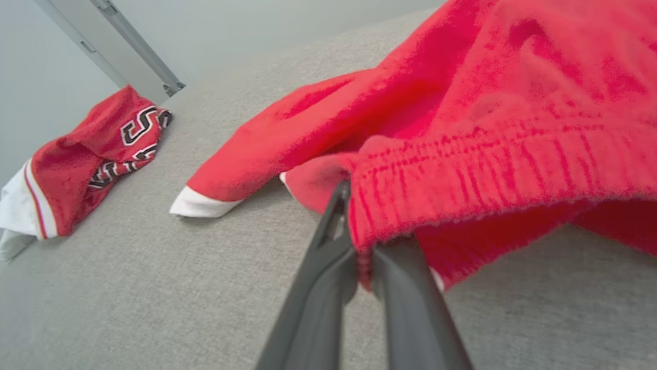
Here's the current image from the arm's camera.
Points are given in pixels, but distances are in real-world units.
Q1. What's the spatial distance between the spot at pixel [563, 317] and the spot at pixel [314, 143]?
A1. 5.5 in

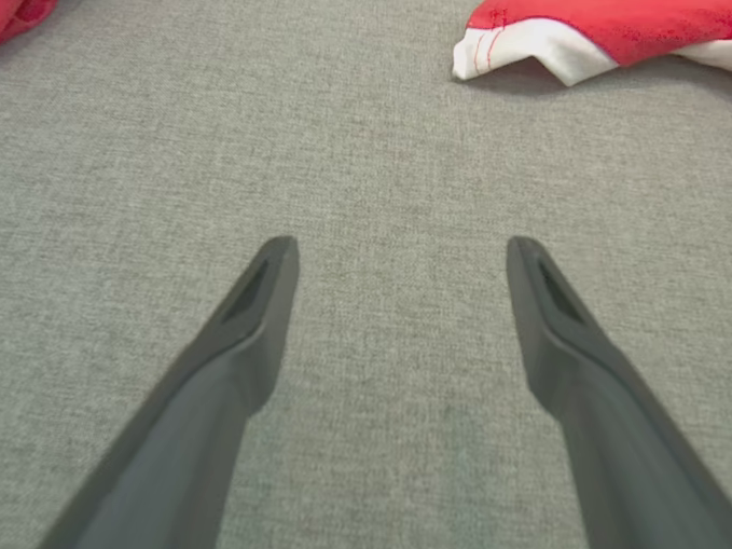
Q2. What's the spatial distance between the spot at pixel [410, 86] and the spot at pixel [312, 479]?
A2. 5.7 in

